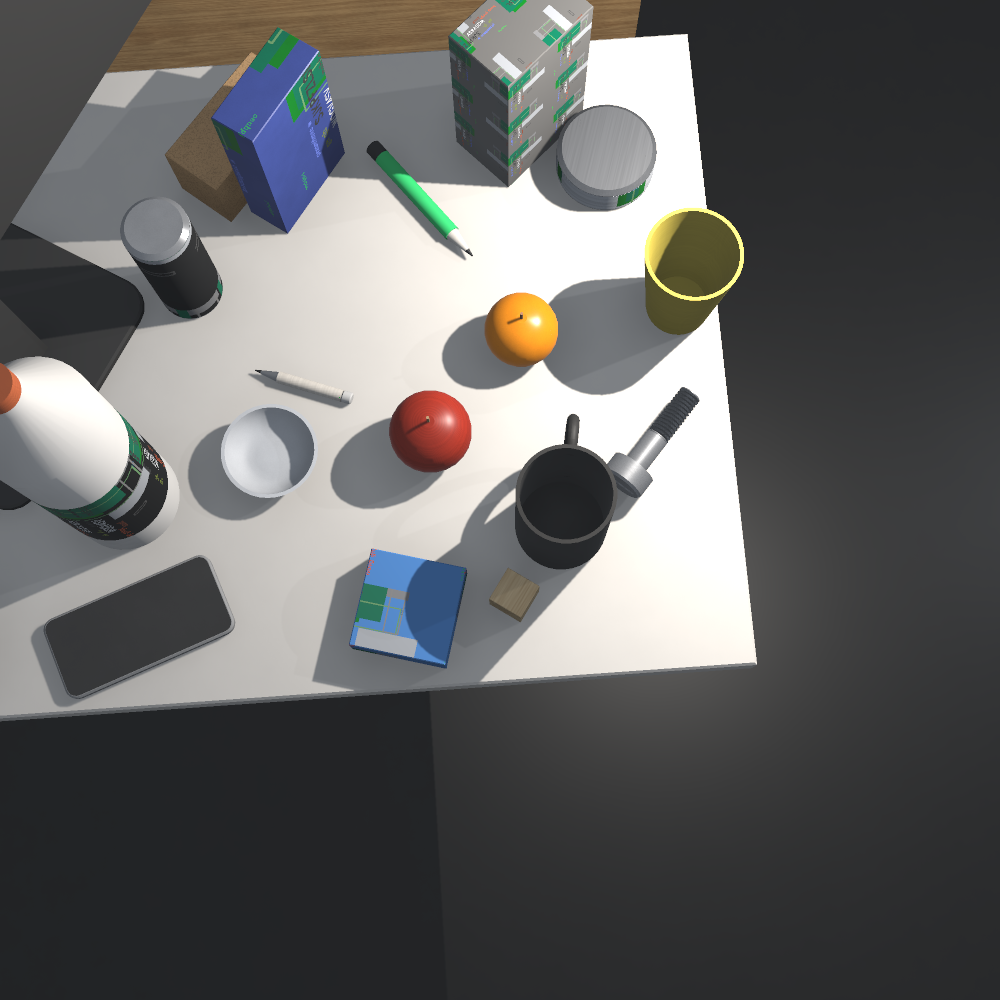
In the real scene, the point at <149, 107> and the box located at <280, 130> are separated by 8.7 in, point to point.
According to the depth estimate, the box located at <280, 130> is 41.8 in from the camera.
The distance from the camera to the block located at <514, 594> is 43.0 in.
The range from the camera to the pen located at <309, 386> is 45.3 in.
